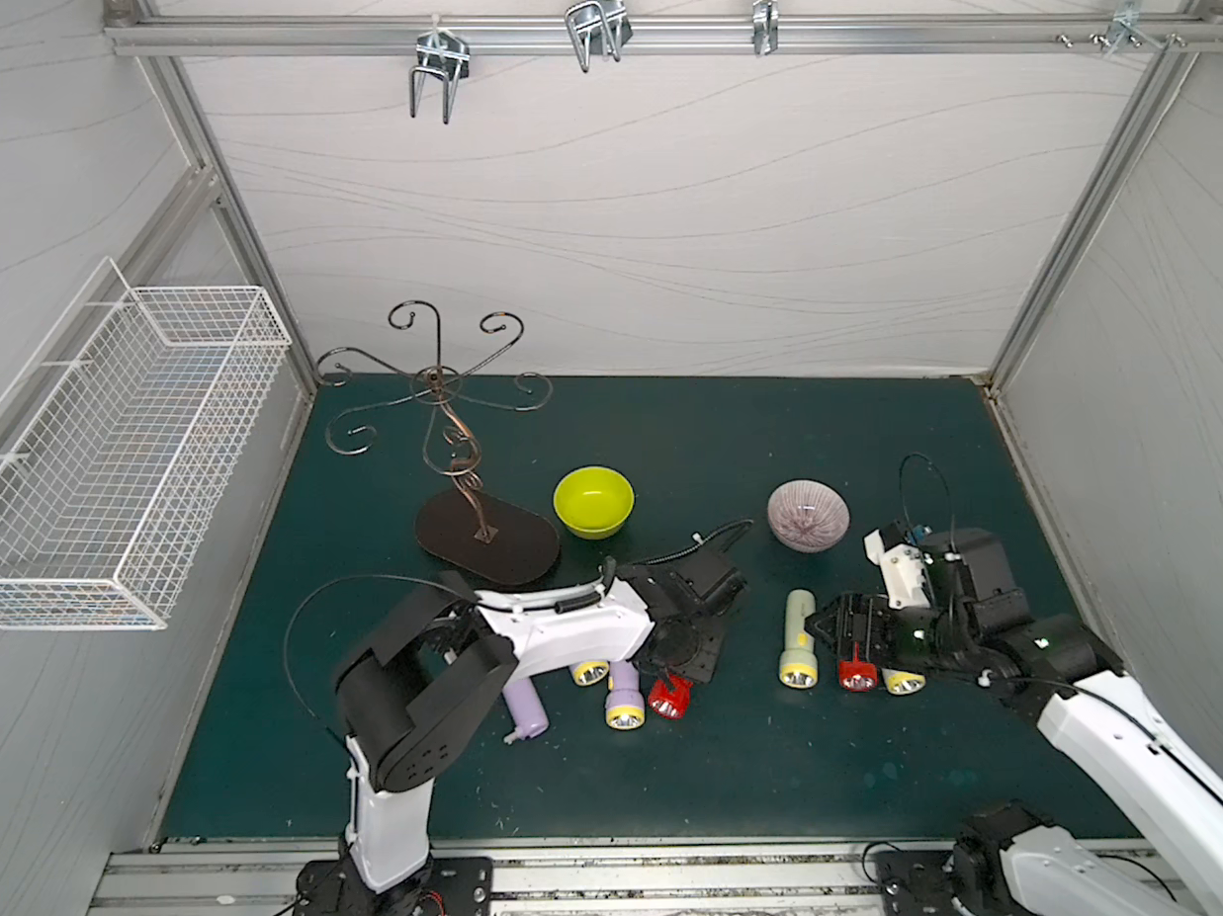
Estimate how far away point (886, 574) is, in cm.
73.0
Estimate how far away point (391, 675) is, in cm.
50.1
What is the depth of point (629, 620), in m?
0.616
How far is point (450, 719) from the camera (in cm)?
47.2
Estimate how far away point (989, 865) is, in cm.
66.0
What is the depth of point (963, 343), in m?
1.214
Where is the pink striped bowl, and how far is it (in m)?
(809, 517), 1.046 m
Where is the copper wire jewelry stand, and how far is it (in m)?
(451, 527), 1.019 m
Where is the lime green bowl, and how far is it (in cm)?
(594, 502), 105.2 cm
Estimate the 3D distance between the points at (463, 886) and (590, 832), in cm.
14.2
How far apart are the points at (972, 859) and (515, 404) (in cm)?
61.9
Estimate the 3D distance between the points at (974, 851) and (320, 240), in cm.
109.1
